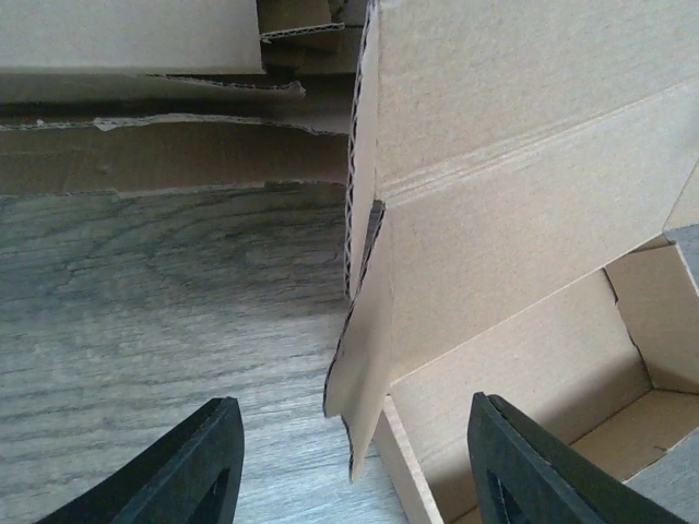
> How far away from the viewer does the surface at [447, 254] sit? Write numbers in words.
fourteen centimetres
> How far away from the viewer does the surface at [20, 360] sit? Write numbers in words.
nineteen centimetres
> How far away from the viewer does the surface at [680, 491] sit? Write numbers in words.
twenty-six centimetres
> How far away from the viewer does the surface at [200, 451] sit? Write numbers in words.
seven centimetres
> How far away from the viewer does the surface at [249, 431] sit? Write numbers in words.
twenty-one centimetres
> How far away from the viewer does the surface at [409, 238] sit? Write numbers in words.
twelve centimetres
